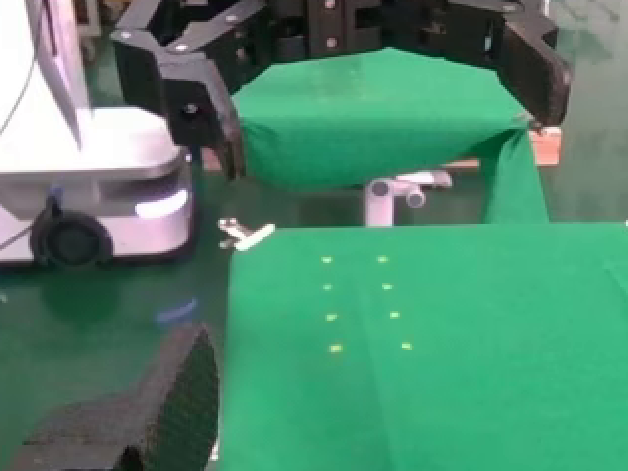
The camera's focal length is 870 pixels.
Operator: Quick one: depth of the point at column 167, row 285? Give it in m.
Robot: approximately 1.858 m
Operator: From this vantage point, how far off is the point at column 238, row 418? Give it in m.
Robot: approximately 0.791 m
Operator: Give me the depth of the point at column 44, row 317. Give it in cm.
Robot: approximately 179.5 cm
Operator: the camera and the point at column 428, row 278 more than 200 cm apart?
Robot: no
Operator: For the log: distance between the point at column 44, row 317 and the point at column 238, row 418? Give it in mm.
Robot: approximately 1104 mm
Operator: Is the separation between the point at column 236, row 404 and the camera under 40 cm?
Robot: no
